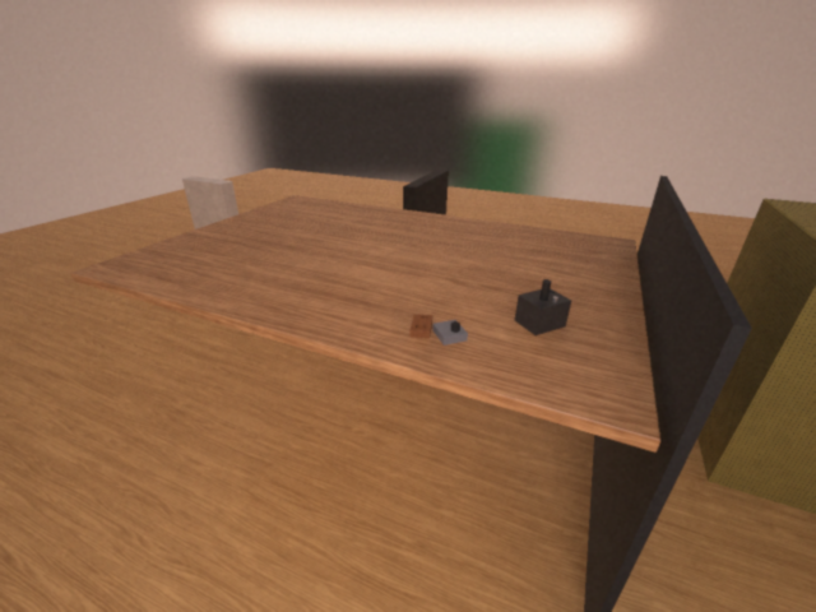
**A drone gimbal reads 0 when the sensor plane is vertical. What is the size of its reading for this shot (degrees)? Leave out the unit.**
29

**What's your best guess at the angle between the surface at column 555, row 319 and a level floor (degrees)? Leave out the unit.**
90

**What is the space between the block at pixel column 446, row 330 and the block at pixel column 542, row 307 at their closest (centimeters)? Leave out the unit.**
15.0

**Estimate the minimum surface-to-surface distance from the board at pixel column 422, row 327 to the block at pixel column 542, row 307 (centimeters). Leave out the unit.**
20.2

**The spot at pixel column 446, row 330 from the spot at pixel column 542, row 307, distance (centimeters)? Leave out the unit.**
22.0

